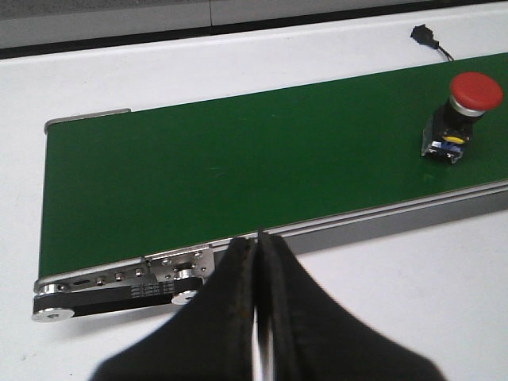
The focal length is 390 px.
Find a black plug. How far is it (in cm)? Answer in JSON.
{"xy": [422, 35], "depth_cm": 53.9}
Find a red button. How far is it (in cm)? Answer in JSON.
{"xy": [475, 90], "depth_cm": 29.4}
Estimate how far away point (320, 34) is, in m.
0.552
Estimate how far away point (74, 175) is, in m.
0.334
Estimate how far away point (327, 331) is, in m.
0.065
